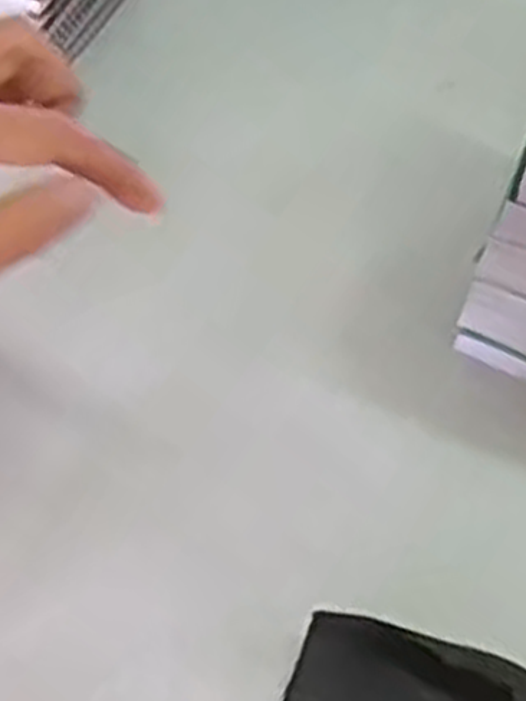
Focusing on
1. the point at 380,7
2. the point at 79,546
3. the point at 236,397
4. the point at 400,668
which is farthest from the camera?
the point at 380,7

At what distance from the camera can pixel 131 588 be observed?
417mm

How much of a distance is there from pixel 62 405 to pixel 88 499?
0.044 metres

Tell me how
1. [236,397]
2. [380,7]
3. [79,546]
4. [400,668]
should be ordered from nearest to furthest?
[400,668] → [79,546] → [236,397] → [380,7]

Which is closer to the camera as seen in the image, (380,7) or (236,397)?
(236,397)

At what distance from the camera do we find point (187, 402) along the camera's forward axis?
1.531ft

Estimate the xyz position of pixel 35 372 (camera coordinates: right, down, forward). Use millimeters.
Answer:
(-92, 8, 472)

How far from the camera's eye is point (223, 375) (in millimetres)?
477

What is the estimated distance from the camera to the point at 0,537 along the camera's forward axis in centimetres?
42.6

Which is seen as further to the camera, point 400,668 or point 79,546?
point 79,546

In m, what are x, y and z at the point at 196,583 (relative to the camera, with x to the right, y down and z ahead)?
(-0.024, 0.082, 0.421)

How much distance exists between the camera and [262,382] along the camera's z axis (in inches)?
18.81

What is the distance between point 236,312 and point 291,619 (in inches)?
5.41

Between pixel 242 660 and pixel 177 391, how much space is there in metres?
0.112

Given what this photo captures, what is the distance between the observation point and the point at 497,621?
1.382 feet

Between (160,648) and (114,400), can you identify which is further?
(114,400)

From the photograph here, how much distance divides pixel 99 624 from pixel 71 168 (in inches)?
6.44

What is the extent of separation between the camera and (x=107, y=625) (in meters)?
0.409

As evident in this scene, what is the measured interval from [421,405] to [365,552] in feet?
0.244

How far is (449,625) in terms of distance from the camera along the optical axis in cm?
41.8

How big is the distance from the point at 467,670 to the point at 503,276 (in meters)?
0.146

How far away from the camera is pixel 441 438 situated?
472 mm

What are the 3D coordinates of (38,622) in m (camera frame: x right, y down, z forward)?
(-0.077, 0.092, 0.409)
